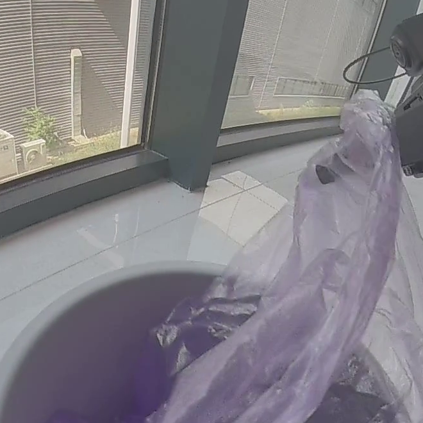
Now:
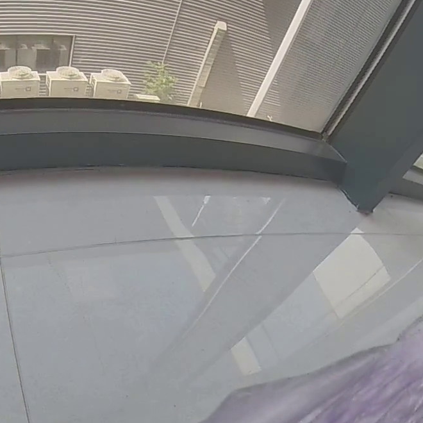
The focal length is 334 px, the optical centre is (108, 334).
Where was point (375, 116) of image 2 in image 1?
[176, 112]
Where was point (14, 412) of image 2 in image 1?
out of view
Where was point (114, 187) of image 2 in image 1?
out of view
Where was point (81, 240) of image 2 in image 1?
out of view
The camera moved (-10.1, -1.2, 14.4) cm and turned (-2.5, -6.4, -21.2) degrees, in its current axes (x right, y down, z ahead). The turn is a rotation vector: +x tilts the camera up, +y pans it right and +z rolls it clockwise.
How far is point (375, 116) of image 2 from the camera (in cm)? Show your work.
Same point in image 1: (176, 112)
Lens distortion: too large to triangulate
Depth ≈ 42.7 cm
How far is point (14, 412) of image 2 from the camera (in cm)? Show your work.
Same point in image 1: out of view, so can't triangulate
Depth ≈ 25.0 cm
